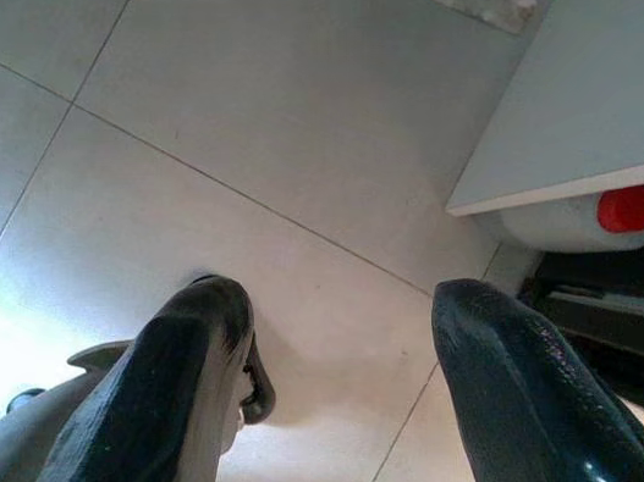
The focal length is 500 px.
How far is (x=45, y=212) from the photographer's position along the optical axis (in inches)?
25.30

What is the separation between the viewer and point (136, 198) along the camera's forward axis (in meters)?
0.646

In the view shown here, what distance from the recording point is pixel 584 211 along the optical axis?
0.465 metres

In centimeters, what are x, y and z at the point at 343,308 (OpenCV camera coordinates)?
(2.9, 9.0, 66.0)

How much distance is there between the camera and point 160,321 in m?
0.074

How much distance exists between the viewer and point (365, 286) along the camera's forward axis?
2.170 ft

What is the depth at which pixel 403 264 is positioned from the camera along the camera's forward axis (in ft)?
2.179

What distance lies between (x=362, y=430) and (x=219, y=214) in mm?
347

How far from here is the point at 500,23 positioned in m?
0.667

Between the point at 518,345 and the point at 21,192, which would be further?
the point at 21,192

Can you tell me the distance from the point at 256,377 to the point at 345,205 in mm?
256

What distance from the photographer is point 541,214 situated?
51.3cm

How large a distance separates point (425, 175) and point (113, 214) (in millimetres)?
418

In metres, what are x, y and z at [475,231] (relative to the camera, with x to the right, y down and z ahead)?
(0.206, -0.013, 0.669)

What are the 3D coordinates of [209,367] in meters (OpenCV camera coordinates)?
(-0.016, 0.019, 0.072)

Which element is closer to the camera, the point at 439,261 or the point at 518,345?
the point at 518,345

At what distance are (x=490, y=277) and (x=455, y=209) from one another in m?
0.113

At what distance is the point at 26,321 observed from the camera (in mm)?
643

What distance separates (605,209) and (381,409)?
37.8cm

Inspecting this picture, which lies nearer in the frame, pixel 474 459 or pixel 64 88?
pixel 474 459

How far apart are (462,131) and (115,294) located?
51.0cm
